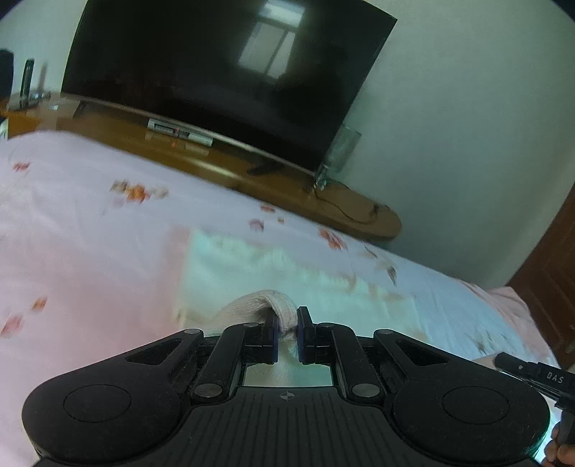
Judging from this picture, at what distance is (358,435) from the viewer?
45mm

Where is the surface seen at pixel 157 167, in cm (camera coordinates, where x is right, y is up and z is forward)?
(-26.3, 16.1, 48.1)

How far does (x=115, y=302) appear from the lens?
23.5 centimetres

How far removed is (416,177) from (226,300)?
48.49 inches

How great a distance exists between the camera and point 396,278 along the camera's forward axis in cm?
55.4

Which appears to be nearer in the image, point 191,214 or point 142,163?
point 191,214

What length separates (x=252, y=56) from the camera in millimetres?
726

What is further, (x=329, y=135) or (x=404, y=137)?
(x=404, y=137)

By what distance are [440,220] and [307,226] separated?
113.5 centimetres

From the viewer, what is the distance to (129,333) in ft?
0.716

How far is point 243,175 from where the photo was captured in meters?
0.846

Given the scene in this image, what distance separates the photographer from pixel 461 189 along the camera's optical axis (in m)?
1.240

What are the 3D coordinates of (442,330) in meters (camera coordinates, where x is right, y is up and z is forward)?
(0.316, -0.169, 0.470)

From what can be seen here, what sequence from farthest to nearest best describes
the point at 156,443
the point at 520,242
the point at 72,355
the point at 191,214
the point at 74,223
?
the point at 520,242, the point at 191,214, the point at 74,223, the point at 72,355, the point at 156,443

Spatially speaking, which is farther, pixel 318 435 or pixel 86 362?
pixel 86 362

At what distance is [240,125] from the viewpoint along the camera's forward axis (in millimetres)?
871

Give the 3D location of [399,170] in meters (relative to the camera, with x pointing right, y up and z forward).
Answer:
(0.538, 0.377, 1.204)

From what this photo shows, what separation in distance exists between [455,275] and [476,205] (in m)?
0.515

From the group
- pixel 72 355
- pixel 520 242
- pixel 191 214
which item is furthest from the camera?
pixel 520 242

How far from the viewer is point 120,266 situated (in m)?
0.271

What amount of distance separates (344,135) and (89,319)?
104.6cm

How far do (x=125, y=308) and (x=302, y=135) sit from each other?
825 millimetres

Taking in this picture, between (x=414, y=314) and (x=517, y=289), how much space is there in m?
1.666
